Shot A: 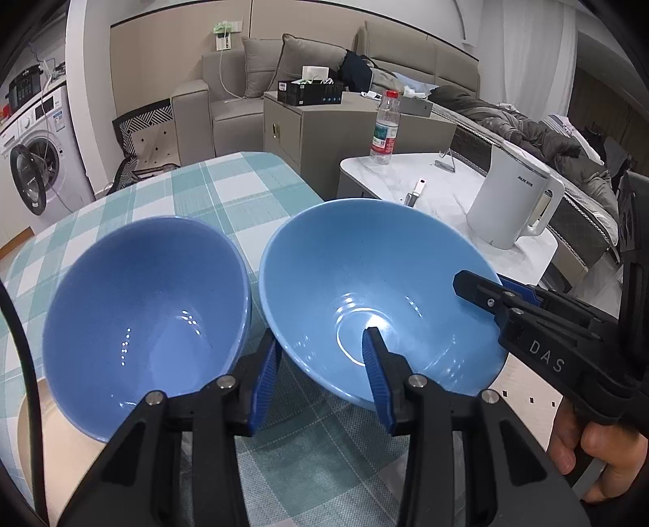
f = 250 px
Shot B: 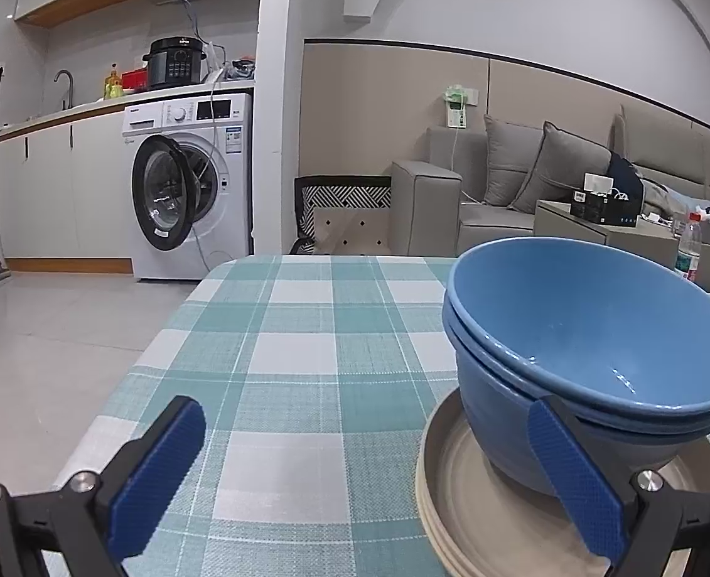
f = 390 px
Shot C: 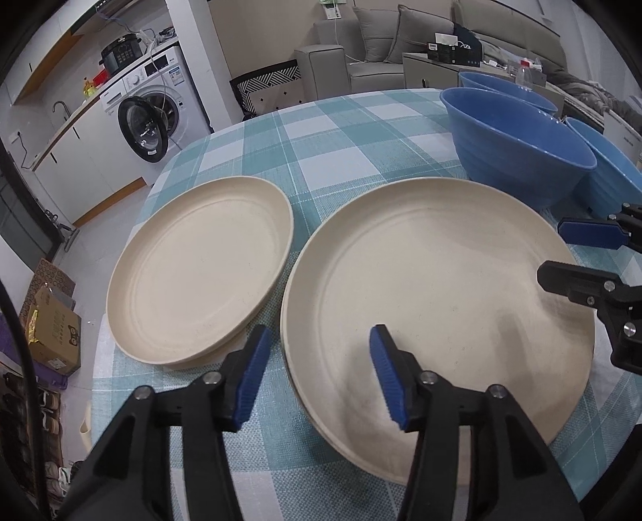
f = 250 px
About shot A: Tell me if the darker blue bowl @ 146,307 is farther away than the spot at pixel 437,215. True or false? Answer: false
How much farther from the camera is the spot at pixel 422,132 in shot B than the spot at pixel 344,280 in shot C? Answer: 180.9 centimetres
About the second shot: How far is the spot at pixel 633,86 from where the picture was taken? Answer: 180.1 centimetres
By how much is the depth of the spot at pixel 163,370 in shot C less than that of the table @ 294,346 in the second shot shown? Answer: 20.9 centimetres
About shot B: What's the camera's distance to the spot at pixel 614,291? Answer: 21.6 centimetres
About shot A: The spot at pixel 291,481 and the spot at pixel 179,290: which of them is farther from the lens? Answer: the spot at pixel 179,290
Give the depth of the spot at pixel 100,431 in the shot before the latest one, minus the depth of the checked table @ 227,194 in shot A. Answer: -13.1 centimetres
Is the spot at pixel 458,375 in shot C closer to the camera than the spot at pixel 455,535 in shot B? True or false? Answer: true
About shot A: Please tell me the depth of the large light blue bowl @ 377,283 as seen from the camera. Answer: 21.5 centimetres
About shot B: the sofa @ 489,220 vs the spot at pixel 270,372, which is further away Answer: the sofa @ 489,220
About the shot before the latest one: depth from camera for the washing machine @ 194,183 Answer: 130.6 centimetres
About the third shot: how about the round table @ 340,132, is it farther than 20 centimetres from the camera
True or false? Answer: true
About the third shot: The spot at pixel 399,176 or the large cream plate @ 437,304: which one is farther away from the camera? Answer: the spot at pixel 399,176
